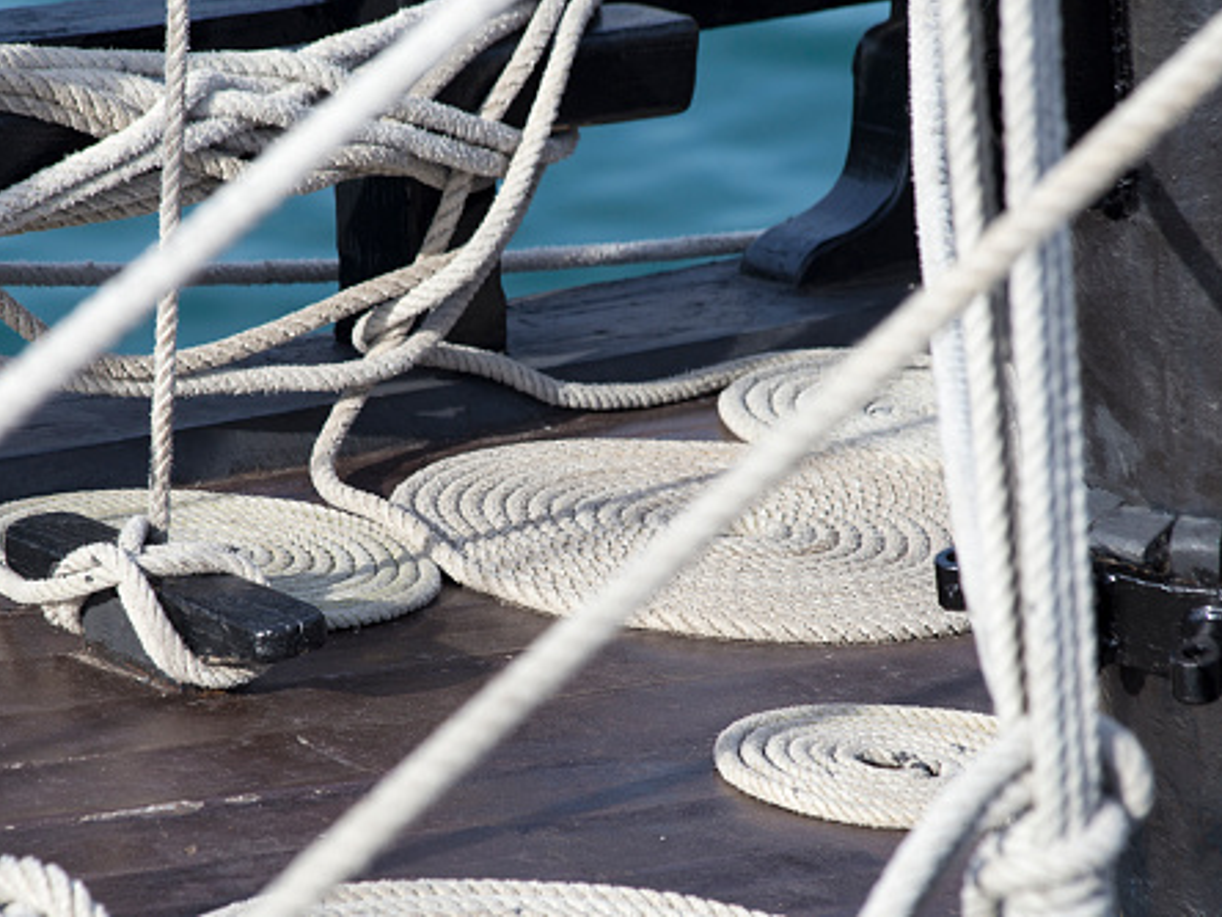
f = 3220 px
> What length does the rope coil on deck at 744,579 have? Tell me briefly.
Somewhere around 0.65 m.
